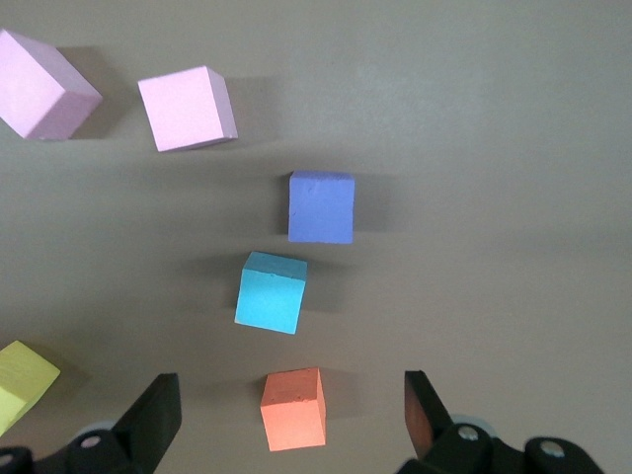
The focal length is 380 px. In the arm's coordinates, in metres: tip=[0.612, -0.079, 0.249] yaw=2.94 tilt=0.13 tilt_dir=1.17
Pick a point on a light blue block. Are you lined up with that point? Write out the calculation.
Light blue block: at (273, 278)
Spot straight below the gripper: (311, 236)
Offset right in the image ~ -0.035 m
Offset up in the image ~ -0.028 m
Image right, in the arm's axes = (cos(yaw), sin(yaw)) = (cos(2.94), sin(2.94)) = (-0.980, 0.200)
Image up, in the arm's axes = (-sin(yaw), cos(yaw)) = (-0.200, -0.980)
Move = offset right * image right + offset up * image up = -0.035 * (-0.980, 0.200) + (-0.028) * (-0.200, -0.980) = (0.040, 0.020) m
Target = tip + move = (0.612, -0.079) + (0.040, 0.020) = (0.652, -0.059) m
Length of the move = sqrt(0.040**2 + 0.020**2) = 0.045 m
Lined up (within 0.02 m)? 0.045 >= 0.02, so no
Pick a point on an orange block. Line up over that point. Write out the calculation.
Orange block: at (292, 402)
Spot straight below the gripper: (311, 236)
Offset right in the image ~ -0.020 m
Offset up in the image ~ -0.166 m
Image right, in the arm's axes = (cos(yaw), sin(yaw)) = (cos(2.94), sin(2.94)) = (-0.980, 0.200)
Image up, in the arm's axes = (-sin(yaw), cos(yaw)) = (-0.200, -0.980)
Move = offset right * image right + offset up * image up = -0.020 * (-0.980, 0.200) + (-0.166) * (-0.200, -0.980) = (0.053, 0.159) m
Target = tip + move = (0.612, -0.079) + (0.053, 0.159) = (0.665, 0.080) m
Length of the move = sqrt(0.053**2 + 0.159**2) = 0.168 m
Lined up before moving (within 0.02 m)? 0.168 >= 0.02, so no
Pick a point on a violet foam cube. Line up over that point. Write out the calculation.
Violet foam cube: at (188, 103)
Spot straight below the gripper: (311, 236)
Offset right in the image ~ -0.100 m
Offset up in the image ~ 0.132 m
Image right, in the arm's axes = (cos(yaw), sin(yaw)) = (cos(2.94), sin(2.94)) = (-0.980, 0.200)
Image up, in the arm's axes = (-sin(yaw), cos(yaw)) = (-0.200, -0.980)
Move = offset right * image right + offset up * image up = -0.100 * (-0.980, 0.200) + 0.132 * (-0.200, -0.980) = (0.072, -0.149) m
Target = tip + move = (0.612, -0.079) + (0.072, -0.149) = (0.684, -0.228) m
Length of the move = sqrt(0.072**2 + (-0.149)**2) = 0.165 m
Lined up before moving (within 0.02 m)? 0.165 >= 0.02, so no
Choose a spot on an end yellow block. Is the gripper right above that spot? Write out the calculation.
End yellow block: at (27, 374)
Spot straight below the gripper: (311, 236)
Offset right in the image ~ -0.318 m
Offset up in the image ~ -0.150 m
Image right, in the arm's axes = (cos(yaw), sin(yaw)) = (cos(2.94), sin(2.94)) = (-0.980, 0.200)
Image up, in the arm's axes = (-sin(yaw), cos(yaw)) = (-0.200, -0.980)
Move = offset right * image right + offset up * image up = -0.318 * (-0.980, 0.200) + (-0.150) * (-0.200, -0.980) = (0.342, 0.083) m
Target = tip + move = (0.612, -0.079) + (0.342, 0.083) = (0.954, 0.004) m
Length of the move = sqrt(0.342**2 + 0.083**2) = 0.352 m
Lined up (within 0.02 m)? 0.352 >= 0.02, so no
